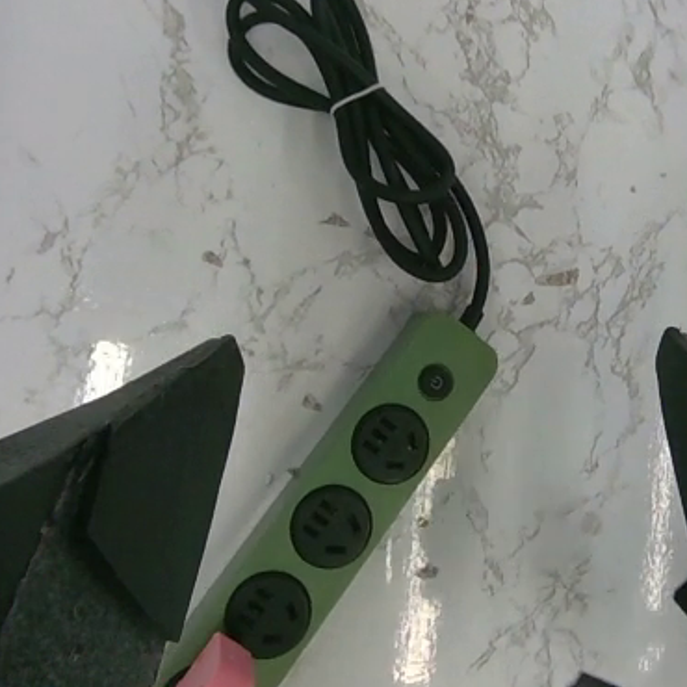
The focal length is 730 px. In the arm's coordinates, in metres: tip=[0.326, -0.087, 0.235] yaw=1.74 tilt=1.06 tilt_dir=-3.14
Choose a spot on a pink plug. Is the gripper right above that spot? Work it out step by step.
Pink plug: at (218, 680)
Going straight down, the gripper lands at: (320, 370)
Offset right in the image ≈ -0.043 m
Offset up in the image ≈ -0.119 m
Image right, in the arm's axes = (cos(yaw), sin(yaw)) = (cos(1.74), sin(1.74)) = (-0.168, 0.986)
Image up, in the arm's axes = (-sin(yaw), cos(yaw)) = (-0.986, -0.168)
Move = offset right * image right + offset up * image up = -0.043 * (-0.168, 0.986) + (-0.119) * (-0.986, -0.168) = (0.125, -0.022) m
Goal = tip + move = (0.326, -0.087) + (0.125, -0.022) = (0.451, -0.109) m
Distance to move = sqrt(0.125^2 + (-0.022)^2) = 0.127 m
Lined up (within 0.02 m)? 0.127 >= 0.02, so no
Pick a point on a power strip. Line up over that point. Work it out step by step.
Power strip: at (277, 591)
Going straight down, the gripper lands at: (320, 370)
Offset right in the image ≈ -0.018 m
Offset up in the image ≈ -0.096 m
Image right, in the arm's axes = (cos(yaw), sin(yaw)) = (cos(1.74), sin(1.74)) = (-0.168, 0.986)
Image up, in the arm's axes = (-sin(yaw), cos(yaw)) = (-0.986, -0.168)
Move = offset right * image right + offset up * image up = -0.018 * (-0.168, 0.986) + (-0.096) * (-0.986, -0.168) = (0.098, -0.002) m
Goal = tip + move = (0.326, -0.087) + (0.098, -0.002) = (0.424, -0.089) m
Distance to move = sqrt(0.098^2 + (-0.002)^2) = 0.098 m
Lined up before the move (within 0.02 m)? 0.098 >= 0.02, so no
